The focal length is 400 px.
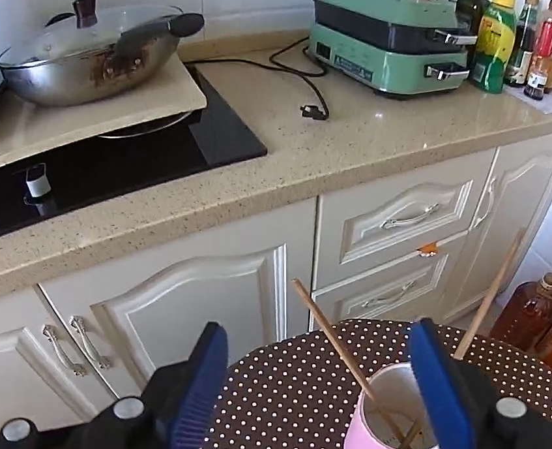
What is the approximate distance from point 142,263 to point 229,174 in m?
0.162

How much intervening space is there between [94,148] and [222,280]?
288 mm

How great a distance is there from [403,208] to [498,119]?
0.907 feet

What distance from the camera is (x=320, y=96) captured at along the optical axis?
2.280ft

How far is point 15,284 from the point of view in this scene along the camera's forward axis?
1.361ft

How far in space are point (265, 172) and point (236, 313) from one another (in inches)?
9.83

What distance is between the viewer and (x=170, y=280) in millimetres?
541

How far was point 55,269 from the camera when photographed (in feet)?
1.409

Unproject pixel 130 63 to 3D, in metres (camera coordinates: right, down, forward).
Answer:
(-0.198, -0.211, 0.480)

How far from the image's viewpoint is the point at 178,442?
2.84 inches

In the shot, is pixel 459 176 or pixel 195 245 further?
pixel 459 176

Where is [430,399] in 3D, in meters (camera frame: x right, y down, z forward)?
(0.038, 0.044, 0.090)

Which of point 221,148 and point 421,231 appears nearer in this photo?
point 221,148

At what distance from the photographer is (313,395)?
38.5 centimetres

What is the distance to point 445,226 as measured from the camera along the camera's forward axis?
2.509 ft

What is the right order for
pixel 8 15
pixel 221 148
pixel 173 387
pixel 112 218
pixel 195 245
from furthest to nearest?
pixel 8 15 → pixel 221 148 → pixel 195 245 → pixel 112 218 → pixel 173 387

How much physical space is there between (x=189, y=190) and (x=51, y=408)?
1.628 feet

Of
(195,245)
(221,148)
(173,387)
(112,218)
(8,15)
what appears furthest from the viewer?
(8,15)

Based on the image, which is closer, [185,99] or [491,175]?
[185,99]

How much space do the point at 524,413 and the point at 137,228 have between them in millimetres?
442

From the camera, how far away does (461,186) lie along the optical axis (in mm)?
699

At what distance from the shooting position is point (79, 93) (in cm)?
48.7

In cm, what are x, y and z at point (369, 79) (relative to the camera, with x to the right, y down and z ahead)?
(17.0, -26.9, 69.8)
